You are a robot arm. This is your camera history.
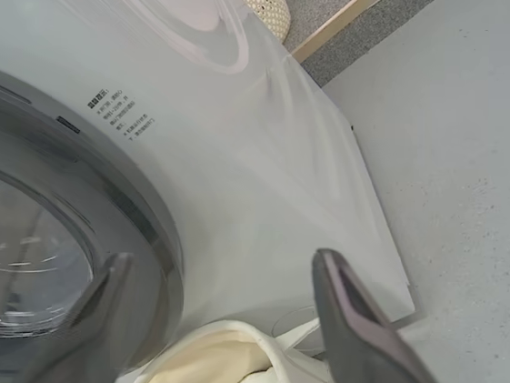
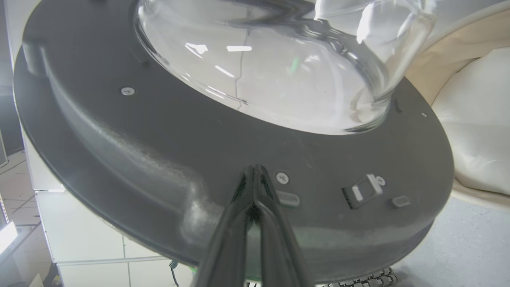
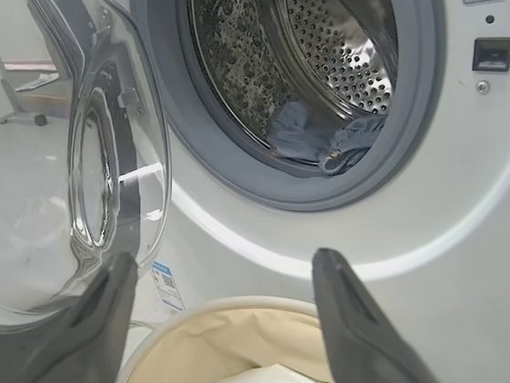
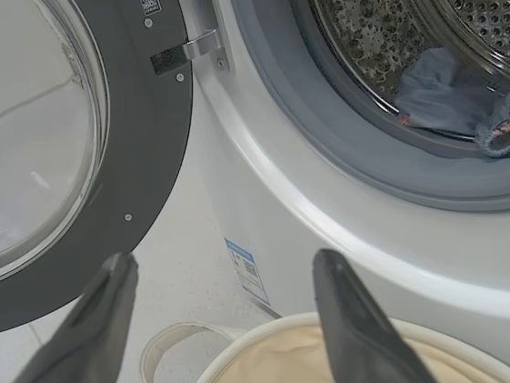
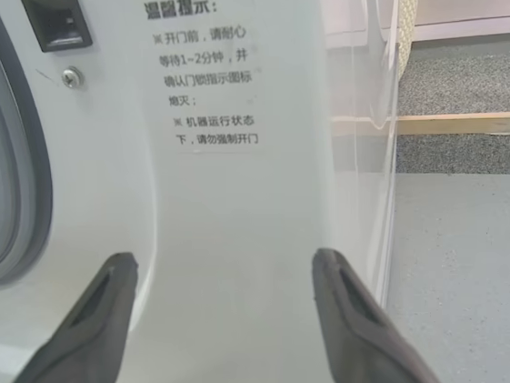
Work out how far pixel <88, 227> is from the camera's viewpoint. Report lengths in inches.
9.2in
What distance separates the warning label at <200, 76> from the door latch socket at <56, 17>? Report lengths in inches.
2.6in
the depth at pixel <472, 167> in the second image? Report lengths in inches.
12.6in
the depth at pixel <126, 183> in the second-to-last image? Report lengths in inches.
18.0in
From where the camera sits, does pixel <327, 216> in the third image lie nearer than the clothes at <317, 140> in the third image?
Yes
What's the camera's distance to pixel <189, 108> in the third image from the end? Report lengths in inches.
21.7in
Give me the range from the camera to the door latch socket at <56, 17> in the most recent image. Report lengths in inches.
6.4in
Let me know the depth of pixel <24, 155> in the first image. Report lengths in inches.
13.1in
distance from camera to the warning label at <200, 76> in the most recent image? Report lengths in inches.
5.5in
